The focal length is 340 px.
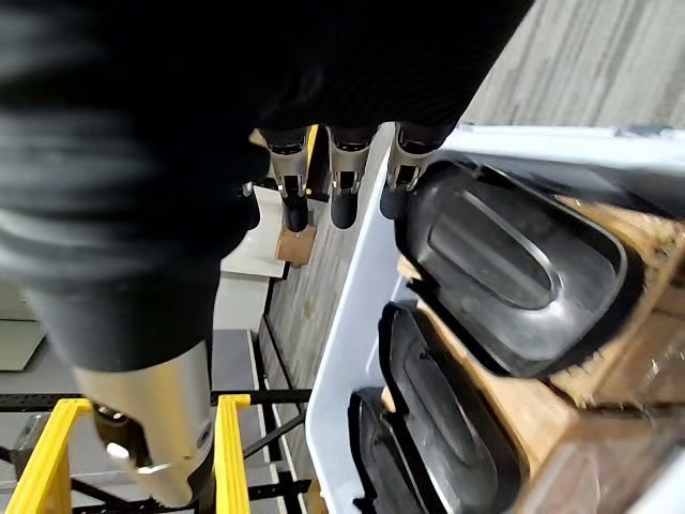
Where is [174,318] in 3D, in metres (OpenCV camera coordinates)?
(-0.028, 0.008, 0.063)

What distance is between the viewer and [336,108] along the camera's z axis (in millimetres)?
74

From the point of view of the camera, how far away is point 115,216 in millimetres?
51

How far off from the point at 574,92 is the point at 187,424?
0.913 m

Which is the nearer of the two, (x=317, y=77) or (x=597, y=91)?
(x=317, y=77)

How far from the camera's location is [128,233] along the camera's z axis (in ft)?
0.172

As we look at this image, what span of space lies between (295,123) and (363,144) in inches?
2.22

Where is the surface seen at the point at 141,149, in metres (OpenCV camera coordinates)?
(-0.026, -0.018, 0.048)

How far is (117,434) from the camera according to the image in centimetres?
6.9

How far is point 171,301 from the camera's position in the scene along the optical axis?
6.1 centimetres

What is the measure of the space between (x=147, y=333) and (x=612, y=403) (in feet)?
1.055

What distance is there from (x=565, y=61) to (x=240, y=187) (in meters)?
0.940

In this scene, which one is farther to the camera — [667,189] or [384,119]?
[667,189]

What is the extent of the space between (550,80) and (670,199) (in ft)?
2.334

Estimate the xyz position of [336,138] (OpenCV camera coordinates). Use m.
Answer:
(0.004, -0.051, 0.129)

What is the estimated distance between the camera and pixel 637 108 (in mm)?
590

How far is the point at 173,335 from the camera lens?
0.064 meters

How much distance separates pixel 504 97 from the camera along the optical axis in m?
0.844

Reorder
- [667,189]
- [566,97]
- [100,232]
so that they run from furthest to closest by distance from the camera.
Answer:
[566,97], [667,189], [100,232]

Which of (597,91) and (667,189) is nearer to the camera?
(667,189)

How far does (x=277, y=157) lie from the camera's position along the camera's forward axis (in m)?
0.134

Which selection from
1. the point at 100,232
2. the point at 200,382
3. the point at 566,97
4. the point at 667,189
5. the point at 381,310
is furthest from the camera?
the point at 566,97
